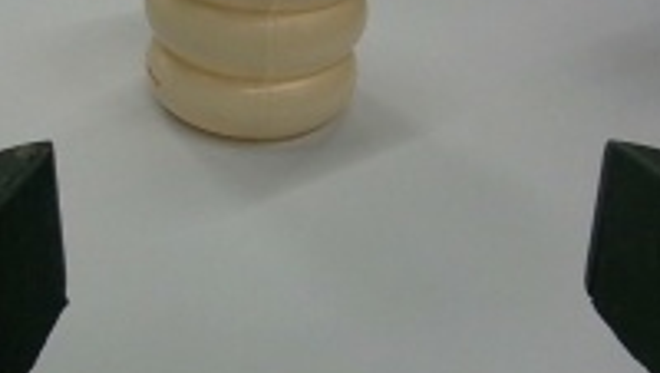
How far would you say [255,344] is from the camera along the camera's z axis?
0.240m

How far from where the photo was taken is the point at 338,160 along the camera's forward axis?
0.328 metres

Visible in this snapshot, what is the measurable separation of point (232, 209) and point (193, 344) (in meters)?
0.070

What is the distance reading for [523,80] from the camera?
40.9 cm

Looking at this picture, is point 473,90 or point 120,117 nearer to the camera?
point 120,117

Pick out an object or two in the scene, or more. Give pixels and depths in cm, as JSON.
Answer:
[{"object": "holder", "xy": [262, 11], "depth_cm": 28.5}]

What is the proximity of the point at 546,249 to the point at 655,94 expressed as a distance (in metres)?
0.171

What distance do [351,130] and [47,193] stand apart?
10.31 inches

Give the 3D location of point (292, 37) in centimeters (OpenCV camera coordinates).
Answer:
(-1.6, -6.2, 29.5)

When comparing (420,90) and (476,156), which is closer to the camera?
(476,156)

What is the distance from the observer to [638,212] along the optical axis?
0.097 meters

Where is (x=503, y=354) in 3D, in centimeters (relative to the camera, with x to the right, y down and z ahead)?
(5.8, 5.6, 25.3)

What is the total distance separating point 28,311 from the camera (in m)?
0.085

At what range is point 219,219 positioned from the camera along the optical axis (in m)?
0.285

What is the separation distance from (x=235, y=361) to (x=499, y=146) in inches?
7.12

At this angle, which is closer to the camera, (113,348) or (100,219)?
(113,348)

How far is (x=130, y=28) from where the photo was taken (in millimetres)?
403

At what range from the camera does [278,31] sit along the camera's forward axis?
0.956 feet
